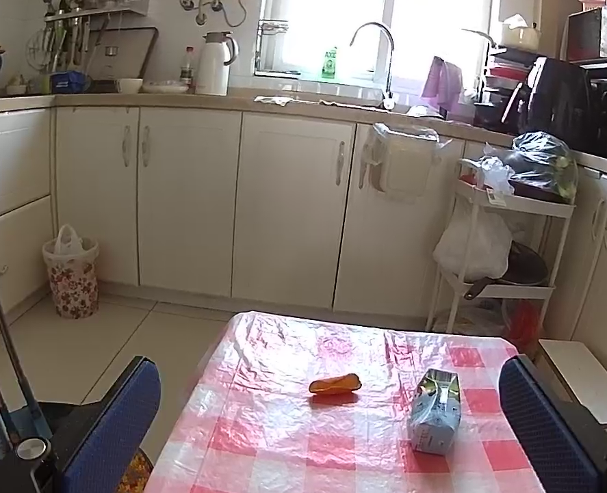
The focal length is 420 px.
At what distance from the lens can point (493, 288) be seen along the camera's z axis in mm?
1148

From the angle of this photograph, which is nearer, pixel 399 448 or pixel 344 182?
pixel 399 448

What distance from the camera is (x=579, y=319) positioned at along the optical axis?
108.3cm

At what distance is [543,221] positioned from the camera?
4.424 ft

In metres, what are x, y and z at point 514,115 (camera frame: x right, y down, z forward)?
(0.754, -0.474, 1.328)

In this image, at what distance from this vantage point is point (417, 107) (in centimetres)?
153.9

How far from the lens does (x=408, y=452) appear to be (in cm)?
44.2

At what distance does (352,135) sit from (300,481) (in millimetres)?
1108

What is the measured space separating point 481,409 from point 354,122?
100.1 centimetres

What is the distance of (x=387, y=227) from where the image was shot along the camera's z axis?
138.3 cm

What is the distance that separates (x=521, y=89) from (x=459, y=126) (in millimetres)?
302

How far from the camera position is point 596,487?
0.06 meters

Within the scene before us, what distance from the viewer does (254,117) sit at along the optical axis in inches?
51.69

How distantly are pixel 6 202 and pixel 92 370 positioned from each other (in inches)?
24.69

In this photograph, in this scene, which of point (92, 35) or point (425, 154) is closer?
point (425, 154)

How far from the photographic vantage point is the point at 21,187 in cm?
121.6

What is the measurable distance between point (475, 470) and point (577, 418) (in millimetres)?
424

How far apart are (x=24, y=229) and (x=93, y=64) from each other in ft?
2.74

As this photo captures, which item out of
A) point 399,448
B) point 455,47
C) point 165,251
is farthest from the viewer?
point 455,47

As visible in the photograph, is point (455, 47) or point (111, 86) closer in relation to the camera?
point (111, 86)

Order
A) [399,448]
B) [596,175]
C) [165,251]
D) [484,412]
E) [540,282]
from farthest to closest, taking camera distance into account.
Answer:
1. [165,251]
2. [540,282]
3. [596,175]
4. [484,412]
5. [399,448]

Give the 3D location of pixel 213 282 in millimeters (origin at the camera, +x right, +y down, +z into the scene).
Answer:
(-331, 130, 1514)

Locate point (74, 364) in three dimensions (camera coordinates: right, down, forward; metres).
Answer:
(-0.717, 0.366, 1.140)
